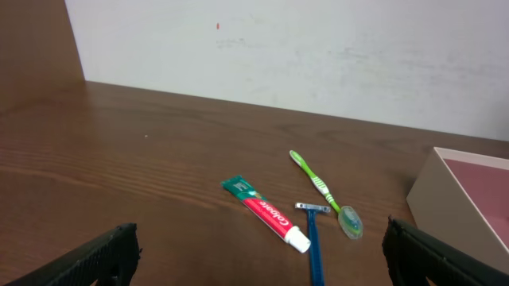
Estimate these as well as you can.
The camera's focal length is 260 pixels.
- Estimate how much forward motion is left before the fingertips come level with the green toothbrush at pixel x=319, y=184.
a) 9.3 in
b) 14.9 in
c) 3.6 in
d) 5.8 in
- a)
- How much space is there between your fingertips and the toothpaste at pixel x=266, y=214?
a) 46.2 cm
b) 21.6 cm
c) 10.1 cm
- b)
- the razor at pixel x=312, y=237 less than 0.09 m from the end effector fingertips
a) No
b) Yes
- a)
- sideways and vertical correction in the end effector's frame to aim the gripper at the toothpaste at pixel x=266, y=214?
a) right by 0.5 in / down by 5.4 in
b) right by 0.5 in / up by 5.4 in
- a)
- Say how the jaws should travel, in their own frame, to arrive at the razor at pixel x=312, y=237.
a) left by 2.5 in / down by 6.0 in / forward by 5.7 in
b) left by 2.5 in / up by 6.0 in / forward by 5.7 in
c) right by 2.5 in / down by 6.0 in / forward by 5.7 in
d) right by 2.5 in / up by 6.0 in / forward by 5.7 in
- c)
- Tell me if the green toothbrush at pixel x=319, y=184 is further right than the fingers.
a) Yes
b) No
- a)
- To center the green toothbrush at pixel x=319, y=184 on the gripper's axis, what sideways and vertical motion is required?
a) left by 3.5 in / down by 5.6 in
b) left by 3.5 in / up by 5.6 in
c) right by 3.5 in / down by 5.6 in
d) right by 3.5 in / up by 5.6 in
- c)
